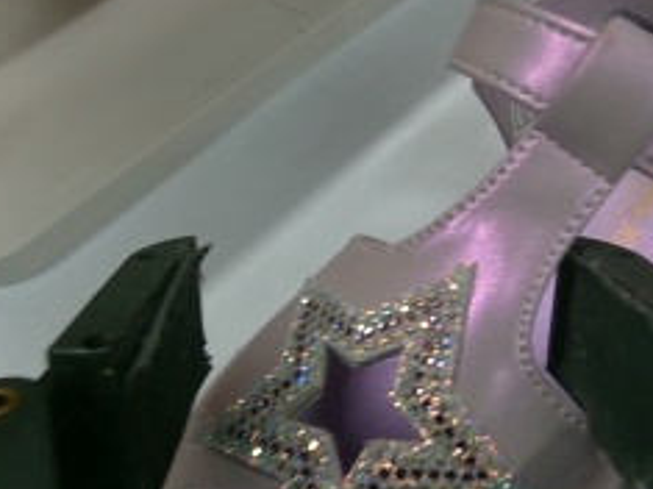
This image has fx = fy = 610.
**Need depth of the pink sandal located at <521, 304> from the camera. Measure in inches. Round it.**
3 in

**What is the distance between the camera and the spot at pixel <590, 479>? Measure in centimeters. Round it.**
8 cm

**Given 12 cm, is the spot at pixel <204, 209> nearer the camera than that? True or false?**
false

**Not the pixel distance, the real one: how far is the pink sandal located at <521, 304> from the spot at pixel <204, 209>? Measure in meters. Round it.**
0.12 m

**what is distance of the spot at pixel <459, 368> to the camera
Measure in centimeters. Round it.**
8 cm

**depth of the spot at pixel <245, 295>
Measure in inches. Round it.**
6 in

